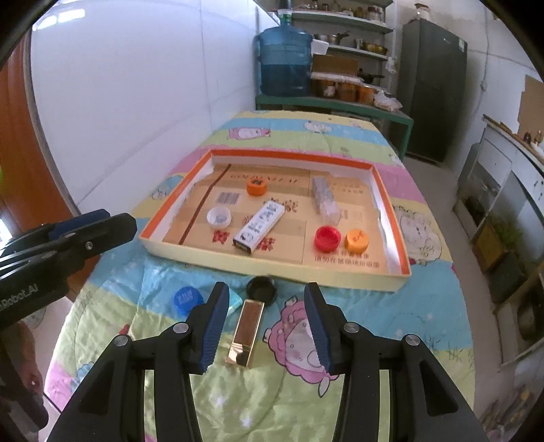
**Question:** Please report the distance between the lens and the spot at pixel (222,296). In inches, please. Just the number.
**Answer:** 4.3

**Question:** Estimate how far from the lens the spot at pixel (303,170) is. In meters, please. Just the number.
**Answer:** 0.354

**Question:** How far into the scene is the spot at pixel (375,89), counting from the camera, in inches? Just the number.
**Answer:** 31.6

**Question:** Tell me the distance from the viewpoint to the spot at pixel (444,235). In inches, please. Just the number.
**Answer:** 36.9

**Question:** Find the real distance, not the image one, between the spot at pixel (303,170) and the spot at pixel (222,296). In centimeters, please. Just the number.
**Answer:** 29.8

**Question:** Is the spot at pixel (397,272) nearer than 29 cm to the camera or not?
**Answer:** Yes

